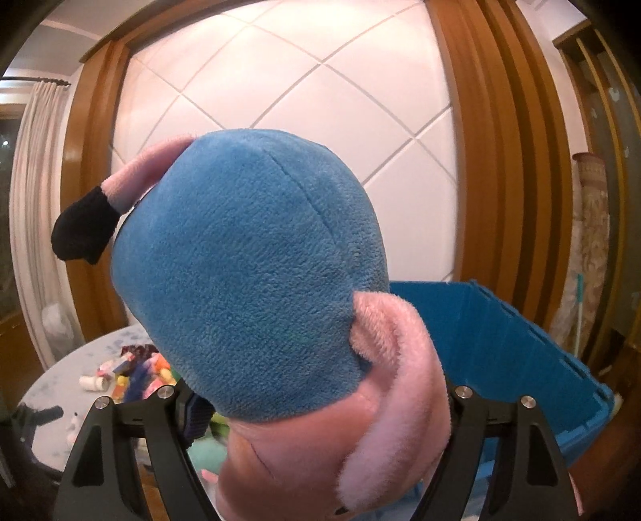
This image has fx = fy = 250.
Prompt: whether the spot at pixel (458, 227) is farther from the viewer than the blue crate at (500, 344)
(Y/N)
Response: Y.

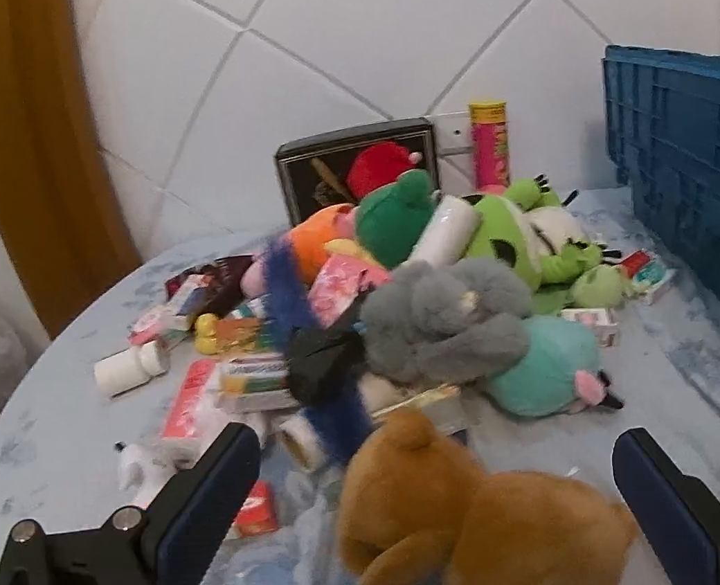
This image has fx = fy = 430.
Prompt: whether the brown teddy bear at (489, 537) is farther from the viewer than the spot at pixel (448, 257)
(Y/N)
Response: N.

